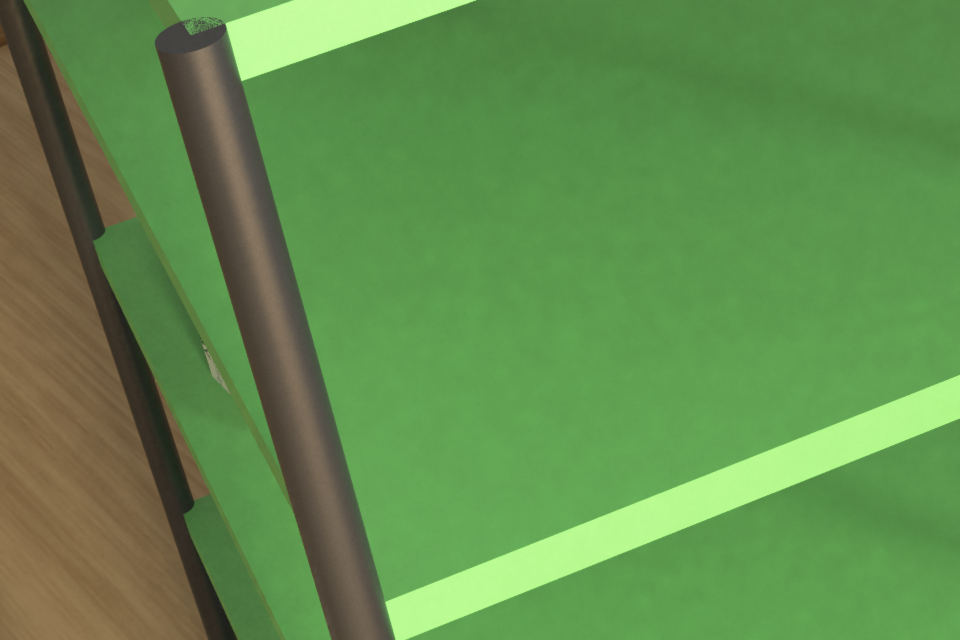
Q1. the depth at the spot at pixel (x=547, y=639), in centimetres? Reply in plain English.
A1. The camera is 69.9 centimeters from the spot at pixel (x=547, y=639).

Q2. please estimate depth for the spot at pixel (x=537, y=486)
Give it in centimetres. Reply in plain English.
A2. It's roughly 53.1 centimeters from the lens.

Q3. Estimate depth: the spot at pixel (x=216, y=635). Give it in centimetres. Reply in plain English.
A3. Depth: 105.2 centimeters.

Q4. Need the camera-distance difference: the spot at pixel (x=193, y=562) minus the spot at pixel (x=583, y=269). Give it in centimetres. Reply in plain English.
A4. My estimate is 43.0 centimeters.

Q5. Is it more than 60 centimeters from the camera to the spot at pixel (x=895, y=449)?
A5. Yes.

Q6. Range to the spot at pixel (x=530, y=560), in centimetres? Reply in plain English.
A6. That's 51.7 centimeters.

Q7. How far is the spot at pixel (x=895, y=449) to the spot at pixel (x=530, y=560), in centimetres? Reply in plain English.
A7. Best guess: 25.3 centimeters.

